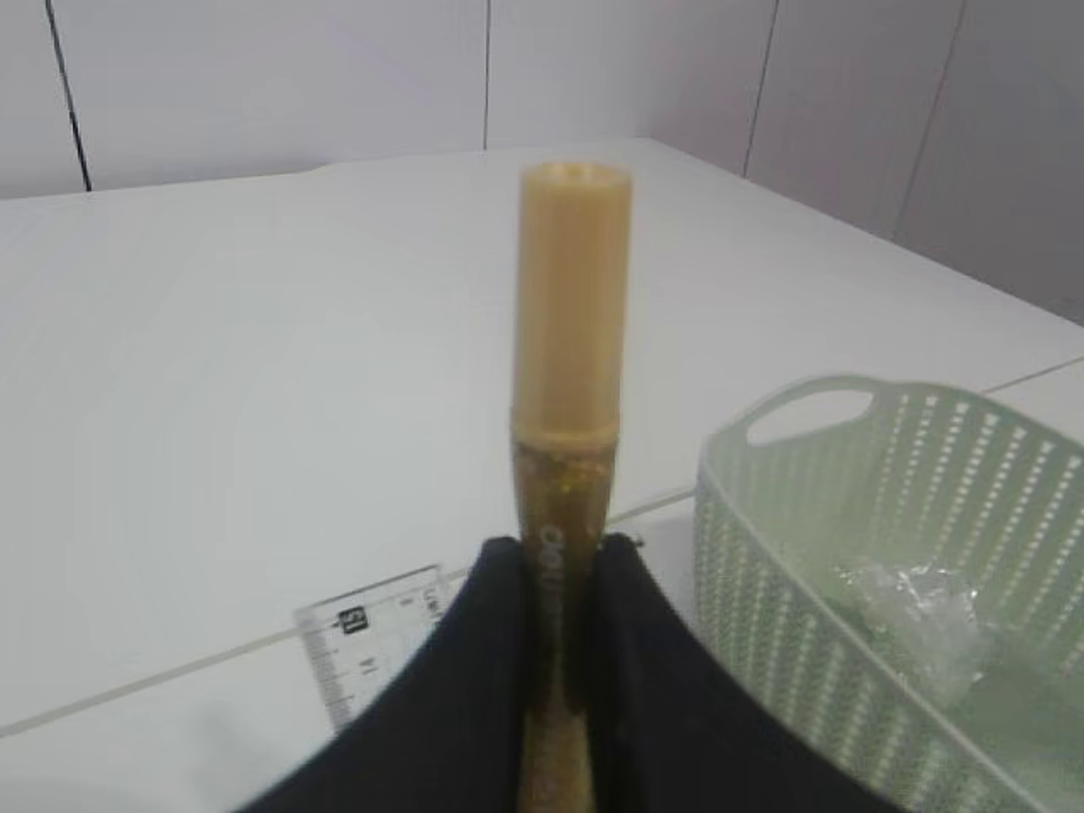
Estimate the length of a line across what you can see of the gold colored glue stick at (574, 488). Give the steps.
Physical span ≈ 1.2 cm
Edge pixels: (515, 486), (610, 490)
Span in pixels = √((610 − 515)² + (490 − 486)²) = 95 px
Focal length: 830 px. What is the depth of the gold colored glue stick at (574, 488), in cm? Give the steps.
Depth = focal length × physical span / span in pixels = 830 × 1.2 / 95 = 10.5 cm
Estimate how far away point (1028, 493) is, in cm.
33.5
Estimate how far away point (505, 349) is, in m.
0.541
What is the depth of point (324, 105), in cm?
81.2
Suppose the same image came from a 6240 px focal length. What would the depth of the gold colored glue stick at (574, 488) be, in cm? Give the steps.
Depth = focal length × physical span / span in pixels = 6240 × 1.2 / 95 = 78.8 cm
